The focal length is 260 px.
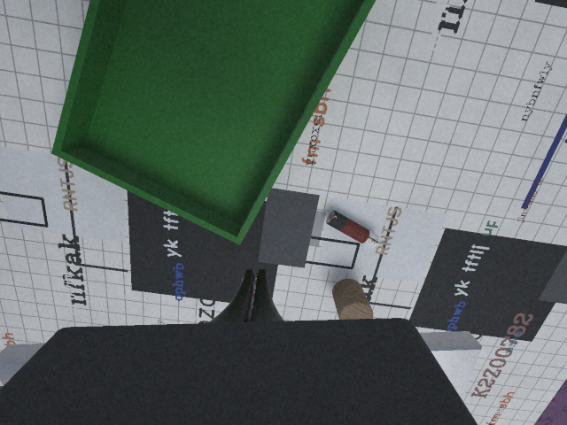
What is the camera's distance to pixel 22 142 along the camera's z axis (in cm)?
22.4

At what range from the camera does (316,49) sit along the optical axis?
19.8 centimetres

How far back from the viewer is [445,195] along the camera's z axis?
0.239 metres

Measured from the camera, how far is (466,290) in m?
0.274

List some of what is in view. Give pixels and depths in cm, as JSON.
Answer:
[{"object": "battery", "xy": [353, 229], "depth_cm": 23.5}, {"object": "tray", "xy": [201, 97], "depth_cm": 20.9}, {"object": "cylinder", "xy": [351, 300], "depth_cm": 23.7}]

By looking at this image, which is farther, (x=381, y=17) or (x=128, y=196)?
(x=128, y=196)

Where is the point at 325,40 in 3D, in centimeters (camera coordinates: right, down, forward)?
(3.1, -12.9, 19.6)

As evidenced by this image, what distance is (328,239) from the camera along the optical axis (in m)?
0.254

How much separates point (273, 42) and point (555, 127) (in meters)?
0.243

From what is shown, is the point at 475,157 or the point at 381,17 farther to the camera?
the point at 475,157

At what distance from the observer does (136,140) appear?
22.0 centimetres

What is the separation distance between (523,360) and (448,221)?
0.704 feet

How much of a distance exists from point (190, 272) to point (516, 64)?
33.3cm

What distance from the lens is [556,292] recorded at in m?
0.275

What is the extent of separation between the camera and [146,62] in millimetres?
201

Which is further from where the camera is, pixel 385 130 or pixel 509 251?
pixel 509 251

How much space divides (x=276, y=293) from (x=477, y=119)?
0.790 ft

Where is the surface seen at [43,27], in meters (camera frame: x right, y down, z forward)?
(-0.179, -0.138, 0.196)
